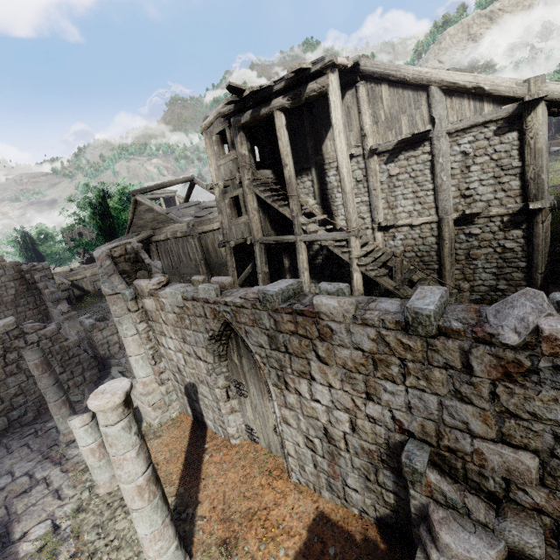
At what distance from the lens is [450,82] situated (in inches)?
348

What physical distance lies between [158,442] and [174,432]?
47 centimetres

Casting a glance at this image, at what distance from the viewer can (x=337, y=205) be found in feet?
40.7

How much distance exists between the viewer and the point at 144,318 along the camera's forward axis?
27.6 ft

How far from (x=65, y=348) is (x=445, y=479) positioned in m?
13.8

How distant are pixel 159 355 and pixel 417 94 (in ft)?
39.9

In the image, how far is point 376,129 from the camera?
10.6 meters

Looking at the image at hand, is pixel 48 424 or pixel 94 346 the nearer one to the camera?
pixel 48 424

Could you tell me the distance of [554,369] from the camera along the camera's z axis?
2.70 m

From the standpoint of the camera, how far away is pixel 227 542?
527 centimetres

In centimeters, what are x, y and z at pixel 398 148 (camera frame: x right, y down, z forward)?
(438, -486, 1034)

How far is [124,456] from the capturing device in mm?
4227

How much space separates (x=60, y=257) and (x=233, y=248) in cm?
4191

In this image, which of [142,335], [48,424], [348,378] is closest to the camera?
[348,378]

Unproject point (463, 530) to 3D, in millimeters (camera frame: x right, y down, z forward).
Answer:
(2181, 2983, 3332)

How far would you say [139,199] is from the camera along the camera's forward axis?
18.7 meters

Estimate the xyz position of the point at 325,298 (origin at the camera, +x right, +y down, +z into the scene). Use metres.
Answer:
(0.69, 0.29, 4.27)

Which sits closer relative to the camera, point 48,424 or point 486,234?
point 486,234

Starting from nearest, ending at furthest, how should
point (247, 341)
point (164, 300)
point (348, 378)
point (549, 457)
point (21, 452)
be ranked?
1. point (549, 457)
2. point (348, 378)
3. point (247, 341)
4. point (164, 300)
5. point (21, 452)

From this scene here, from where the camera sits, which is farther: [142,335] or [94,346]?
[94,346]

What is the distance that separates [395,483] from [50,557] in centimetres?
727

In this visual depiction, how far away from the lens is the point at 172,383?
29.3 feet

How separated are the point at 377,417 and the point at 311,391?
1.18 metres
